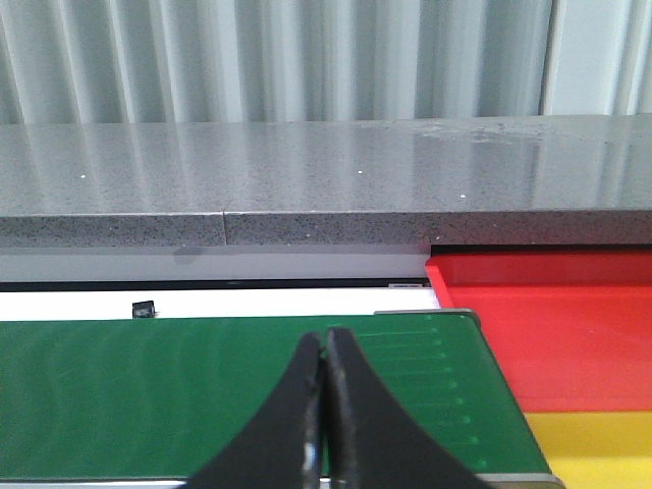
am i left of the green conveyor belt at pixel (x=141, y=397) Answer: no
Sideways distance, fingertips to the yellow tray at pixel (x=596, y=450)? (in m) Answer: 0.173 m to the right to line up with the yellow tray at pixel (x=596, y=450).
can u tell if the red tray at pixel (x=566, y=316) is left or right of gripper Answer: Pretty sure it's right.
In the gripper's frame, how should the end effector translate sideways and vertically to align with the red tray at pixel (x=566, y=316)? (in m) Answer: To line the gripper up with the red tray at pixel (x=566, y=316) in its own frame, it should move 0.231 m to the right and 0.177 m down.
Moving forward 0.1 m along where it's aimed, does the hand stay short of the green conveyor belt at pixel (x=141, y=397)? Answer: yes
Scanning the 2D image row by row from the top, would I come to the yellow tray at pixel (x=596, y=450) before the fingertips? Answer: No.
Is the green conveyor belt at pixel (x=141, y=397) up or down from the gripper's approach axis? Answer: In the end effector's frame, pointing straight at the green conveyor belt at pixel (x=141, y=397) requires the gripper to move down.
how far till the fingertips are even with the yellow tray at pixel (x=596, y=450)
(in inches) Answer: 6.3 in in the pointing direction.
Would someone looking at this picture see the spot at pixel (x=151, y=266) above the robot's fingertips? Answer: Yes.
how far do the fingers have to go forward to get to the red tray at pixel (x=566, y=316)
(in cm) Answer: Around 33.4 cm forward.
